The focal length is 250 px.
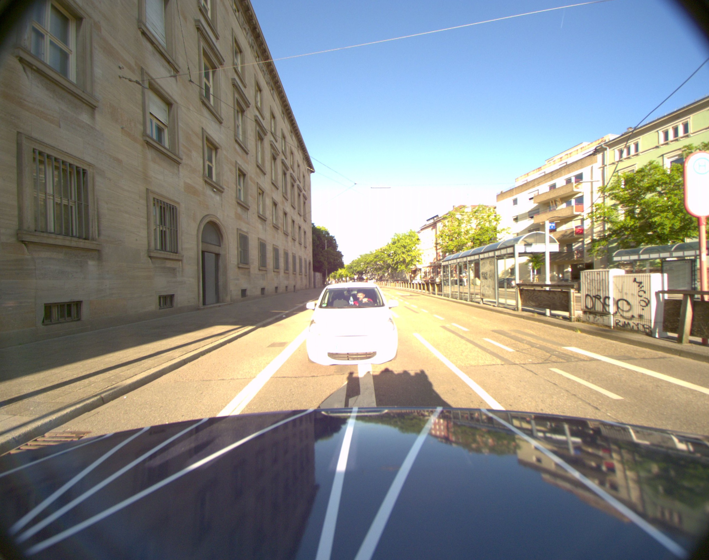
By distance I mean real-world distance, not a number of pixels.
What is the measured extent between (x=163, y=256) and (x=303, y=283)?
24.6m

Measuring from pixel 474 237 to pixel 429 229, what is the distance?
2556 centimetres

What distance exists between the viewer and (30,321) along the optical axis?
5677mm

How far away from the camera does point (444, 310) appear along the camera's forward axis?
39.8ft

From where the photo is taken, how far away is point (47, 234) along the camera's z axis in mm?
6189

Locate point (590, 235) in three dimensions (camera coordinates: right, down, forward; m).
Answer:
(27.82, -5.62, 29.47)

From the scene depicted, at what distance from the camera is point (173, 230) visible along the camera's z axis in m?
10.1

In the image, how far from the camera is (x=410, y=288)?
2933cm

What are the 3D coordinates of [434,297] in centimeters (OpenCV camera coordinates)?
(575, 110, 1820)

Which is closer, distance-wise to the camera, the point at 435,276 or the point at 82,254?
the point at 82,254

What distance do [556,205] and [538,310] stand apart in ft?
121

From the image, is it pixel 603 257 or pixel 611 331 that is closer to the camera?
pixel 611 331

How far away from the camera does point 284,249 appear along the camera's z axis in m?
25.5

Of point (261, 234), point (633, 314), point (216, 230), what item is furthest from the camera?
point (261, 234)

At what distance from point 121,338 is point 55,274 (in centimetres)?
211

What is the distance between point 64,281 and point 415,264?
216 ft

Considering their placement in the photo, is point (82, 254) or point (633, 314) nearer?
point (633, 314)

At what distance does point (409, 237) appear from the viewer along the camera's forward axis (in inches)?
2570

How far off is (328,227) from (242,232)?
47629mm

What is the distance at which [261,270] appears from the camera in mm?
19116

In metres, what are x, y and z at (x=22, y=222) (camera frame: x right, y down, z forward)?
(-7.41, -1.34, 5.53)

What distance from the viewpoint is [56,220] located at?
649 centimetres

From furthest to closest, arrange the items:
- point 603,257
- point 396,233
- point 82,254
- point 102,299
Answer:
1. point 396,233
2. point 603,257
3. point 102,299
4. point 82,254
